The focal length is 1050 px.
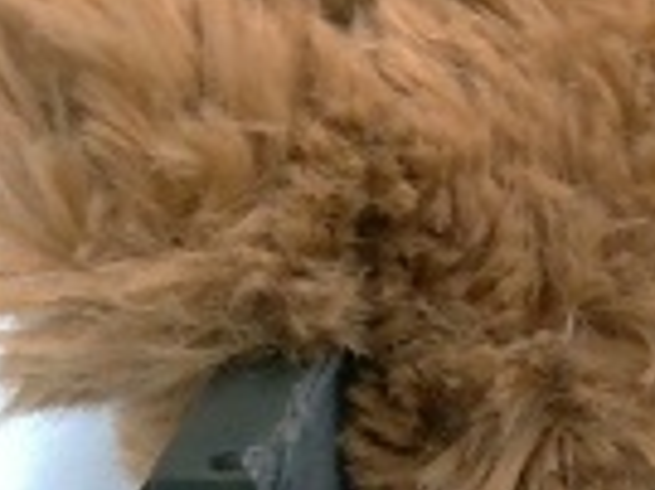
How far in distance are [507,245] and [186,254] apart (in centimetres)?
2.5

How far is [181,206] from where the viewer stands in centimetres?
8.7

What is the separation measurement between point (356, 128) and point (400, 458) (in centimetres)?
2.7

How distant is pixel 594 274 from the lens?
80mm

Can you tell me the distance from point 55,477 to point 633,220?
12.6 centimetres

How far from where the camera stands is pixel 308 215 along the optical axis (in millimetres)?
83

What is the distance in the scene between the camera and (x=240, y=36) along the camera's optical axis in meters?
0.084

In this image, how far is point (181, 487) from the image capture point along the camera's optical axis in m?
0.069

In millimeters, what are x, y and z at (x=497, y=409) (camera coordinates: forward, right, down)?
(83, 14, 13)

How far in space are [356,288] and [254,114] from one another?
0.016 metres

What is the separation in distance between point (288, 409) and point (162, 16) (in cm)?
3.2

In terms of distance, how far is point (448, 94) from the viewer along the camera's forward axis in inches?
3.15

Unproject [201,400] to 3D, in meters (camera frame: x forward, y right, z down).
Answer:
(0.081, -0.009, 0.012)

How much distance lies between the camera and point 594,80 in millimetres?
80

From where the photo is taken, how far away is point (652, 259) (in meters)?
0.079

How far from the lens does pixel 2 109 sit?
0.091 m

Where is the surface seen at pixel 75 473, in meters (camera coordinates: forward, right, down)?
(0.179, -0.040, 0.037)
